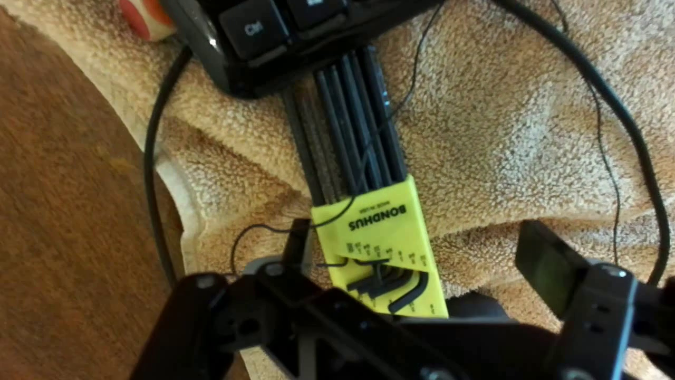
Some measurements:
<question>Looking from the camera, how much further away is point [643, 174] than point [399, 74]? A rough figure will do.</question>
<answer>6 centimeters</answer>
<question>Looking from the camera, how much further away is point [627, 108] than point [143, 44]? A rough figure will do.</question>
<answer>7 centimeters</answer>
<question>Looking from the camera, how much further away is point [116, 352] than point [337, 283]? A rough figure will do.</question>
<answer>4 centimeters</answer>
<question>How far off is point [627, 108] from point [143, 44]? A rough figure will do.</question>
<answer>25 centimeters</answer>
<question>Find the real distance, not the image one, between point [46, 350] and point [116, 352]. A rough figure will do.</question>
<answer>3 centimeters</answer>
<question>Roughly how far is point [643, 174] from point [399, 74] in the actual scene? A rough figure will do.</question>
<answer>17 centimeters</answer>
